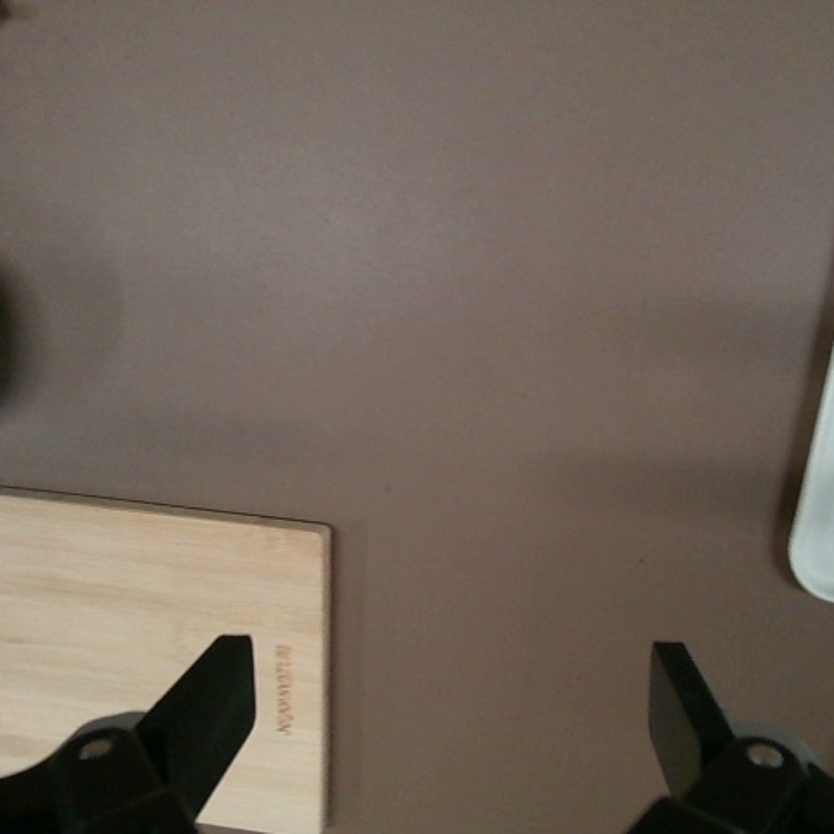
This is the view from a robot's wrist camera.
**Identify whether the board @ [94, 600] is left or right of the gripper in the image.**
Left

**how much further forward from the jaw tips to the board @ [94, 600]**
11.2 inches

